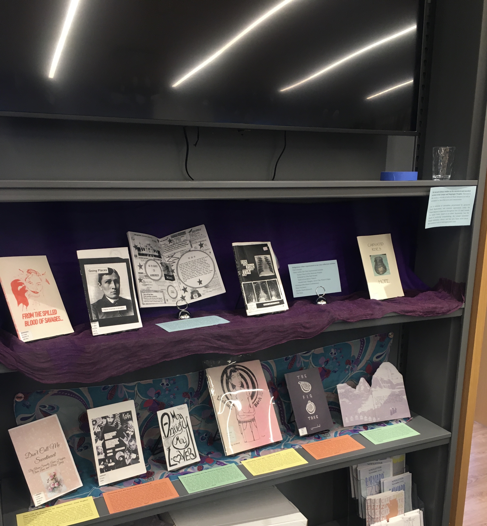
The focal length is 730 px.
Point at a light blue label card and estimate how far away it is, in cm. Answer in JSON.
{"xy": [191, 323], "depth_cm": 178.3}
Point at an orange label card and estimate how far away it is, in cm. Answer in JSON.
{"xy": [139, 495], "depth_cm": 174.8}
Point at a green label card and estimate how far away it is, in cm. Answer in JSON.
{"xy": [211, 478], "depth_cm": 181.3}
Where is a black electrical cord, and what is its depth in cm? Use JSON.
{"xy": [187, 153], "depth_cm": 188.6}
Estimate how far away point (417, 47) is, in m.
1.990
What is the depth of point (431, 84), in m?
2.094
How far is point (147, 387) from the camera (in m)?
1.936
